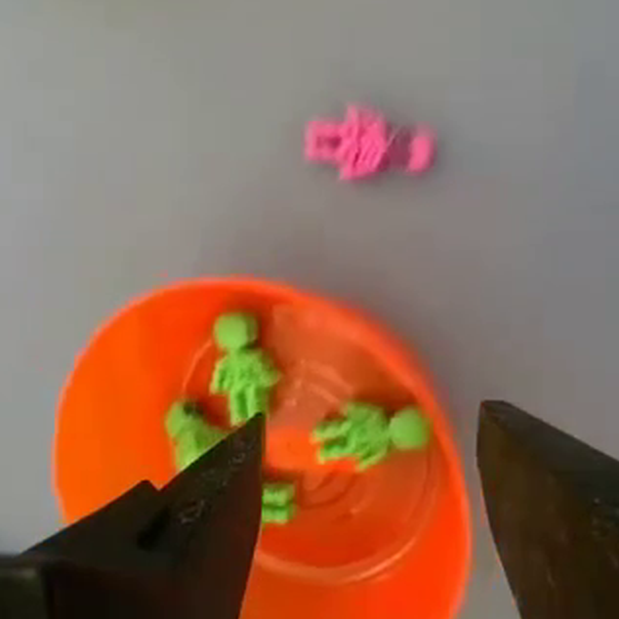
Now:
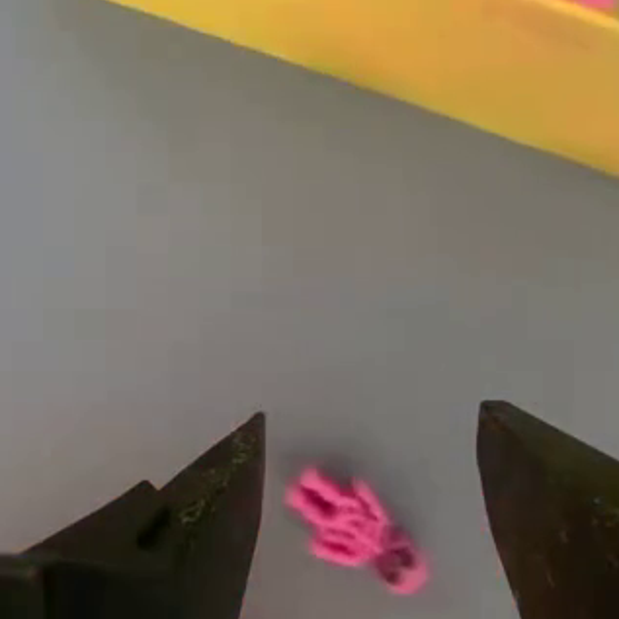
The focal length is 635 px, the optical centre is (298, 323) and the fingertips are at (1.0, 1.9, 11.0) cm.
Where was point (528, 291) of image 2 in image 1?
out of view
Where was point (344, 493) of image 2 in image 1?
[343, 121]
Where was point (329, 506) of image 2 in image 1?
[334, 140]
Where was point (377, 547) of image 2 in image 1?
[378, 141]
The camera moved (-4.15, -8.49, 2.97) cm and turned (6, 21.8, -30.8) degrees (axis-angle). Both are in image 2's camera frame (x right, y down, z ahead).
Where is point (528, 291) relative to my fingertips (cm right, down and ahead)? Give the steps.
Match in image 1: out of view, so can't triangulate
Estimated depth ≈ 15.0 cm
Right of the camera = (x - centre x) × depth / focal length = (528 - 298) × 15.0 / 635 = 5.4 cm
Down from the camera = (y - centre y) × depth / focal length = (291 - 323) × 15.0 / 635 = -0.8 cm
Offset = (right, down, depth) - fingertips = (5.4, -0.8, 15.0) - (1.0, 1.9, 11.0) = (4.4, -2.7, 4.0) cm
Between the fingers? no
